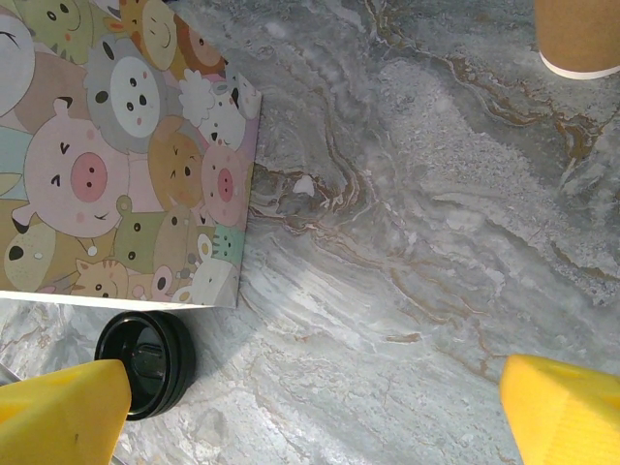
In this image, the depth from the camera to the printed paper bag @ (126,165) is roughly 0.220 m.
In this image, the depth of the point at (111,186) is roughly 0.211 m.
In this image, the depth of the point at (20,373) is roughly 0.450 m.
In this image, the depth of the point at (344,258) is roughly 0.297 m.
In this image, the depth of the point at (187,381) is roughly 0.324 m.
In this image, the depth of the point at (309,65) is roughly 0.356 m.
